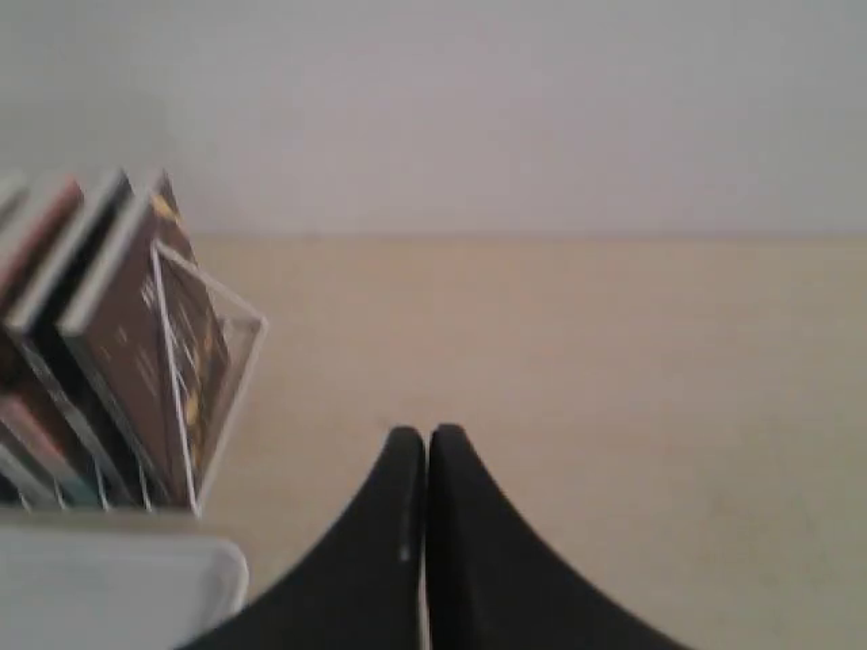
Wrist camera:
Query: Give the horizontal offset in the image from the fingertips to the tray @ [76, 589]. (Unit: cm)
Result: left 22.7 centimetres
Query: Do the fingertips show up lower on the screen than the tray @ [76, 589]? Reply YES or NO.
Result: NO
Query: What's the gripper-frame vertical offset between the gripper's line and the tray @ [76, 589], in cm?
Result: down 26.0 centimetres
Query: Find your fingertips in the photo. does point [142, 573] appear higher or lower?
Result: lower
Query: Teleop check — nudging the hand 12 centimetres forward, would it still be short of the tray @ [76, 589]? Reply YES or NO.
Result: YES
